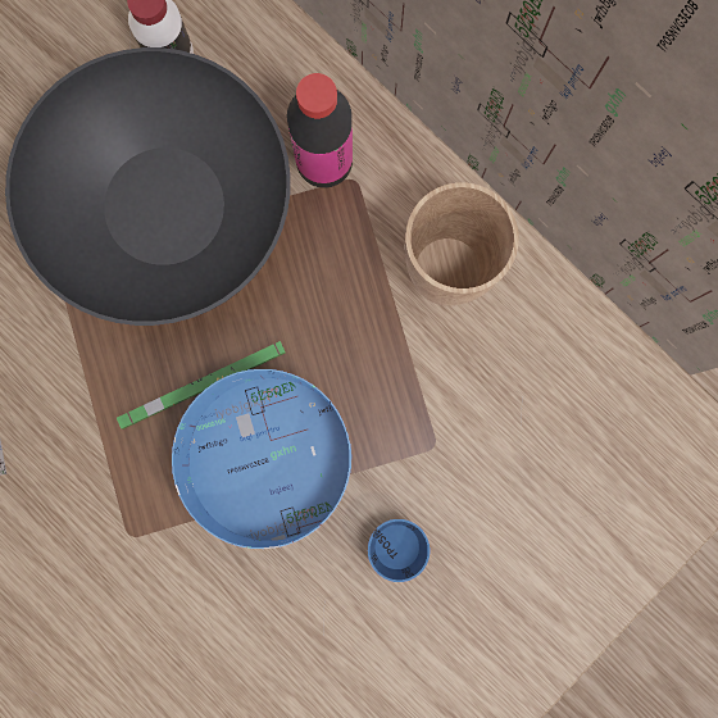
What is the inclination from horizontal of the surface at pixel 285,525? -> approximately 0 deg
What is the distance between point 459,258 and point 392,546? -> approximately 10.2 in
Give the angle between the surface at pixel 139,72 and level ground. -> approximately 58 deg
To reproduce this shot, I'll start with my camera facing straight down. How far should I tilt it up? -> approximately 6 deg
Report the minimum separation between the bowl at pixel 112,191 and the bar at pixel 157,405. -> approximately 2.5 in
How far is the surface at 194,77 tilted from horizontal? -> approximately 57 deg
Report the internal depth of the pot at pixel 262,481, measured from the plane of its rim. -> approximately 2.9 in
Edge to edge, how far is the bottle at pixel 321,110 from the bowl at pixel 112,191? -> approximately 0.2 in
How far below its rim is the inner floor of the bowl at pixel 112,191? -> approximately 2.6 in
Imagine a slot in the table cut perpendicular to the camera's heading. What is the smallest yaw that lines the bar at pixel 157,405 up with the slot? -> approximately 25 deg
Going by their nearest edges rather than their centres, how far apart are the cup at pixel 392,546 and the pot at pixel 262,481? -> approximately 1.5 in
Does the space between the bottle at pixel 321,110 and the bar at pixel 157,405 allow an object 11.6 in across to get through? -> no
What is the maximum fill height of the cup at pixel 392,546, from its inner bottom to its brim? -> approximately 1.4 in
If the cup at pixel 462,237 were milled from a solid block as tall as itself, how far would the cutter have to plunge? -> approximately 4.9 in
